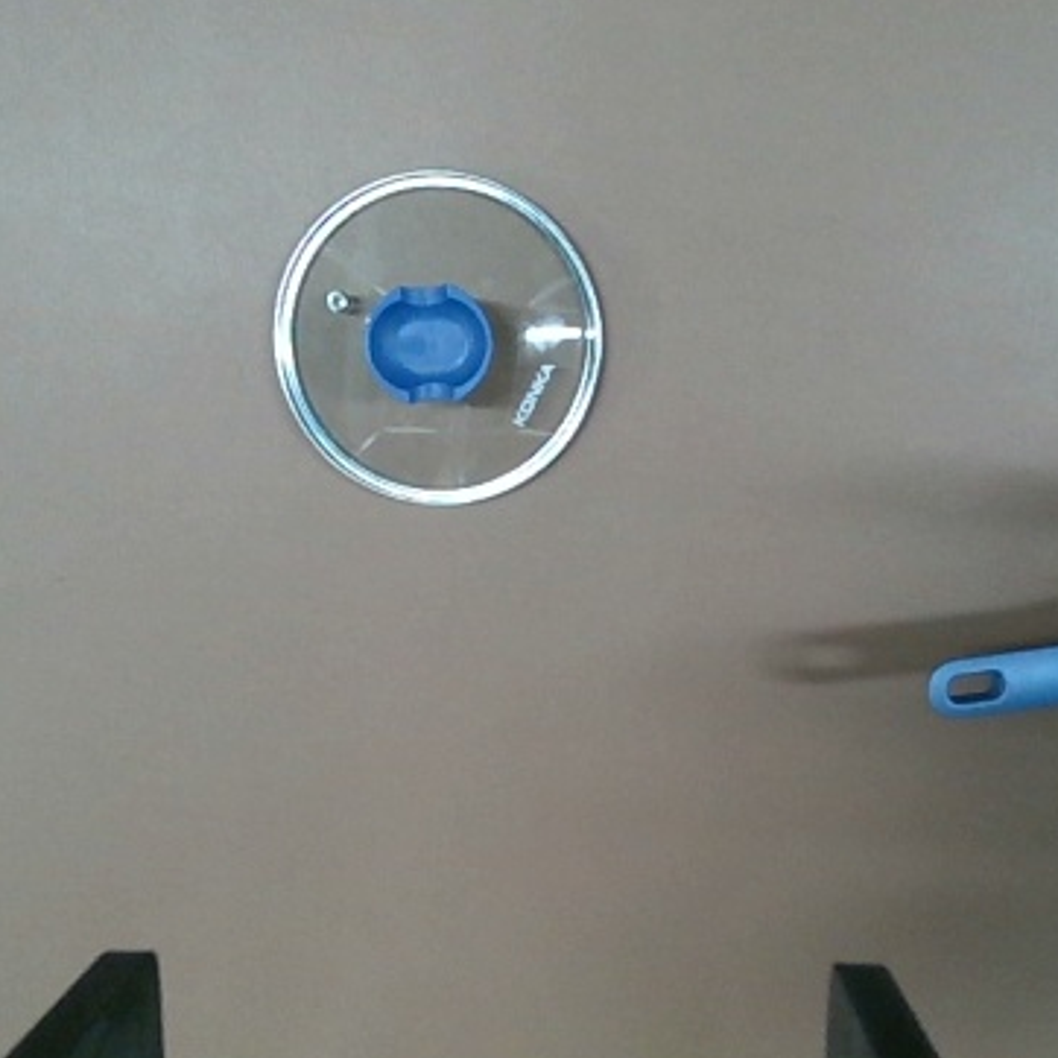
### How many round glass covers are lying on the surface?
There is one round glass cover on the surface.

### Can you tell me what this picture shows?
A clear glass lid with a blue knob and a metal rim lies on a plain brownish-grey surface, with the end of a blue handle at the right and two dark gripper fingers at the bottom.

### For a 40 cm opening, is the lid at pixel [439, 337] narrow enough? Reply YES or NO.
YES

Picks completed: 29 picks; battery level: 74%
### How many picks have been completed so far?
29 picks

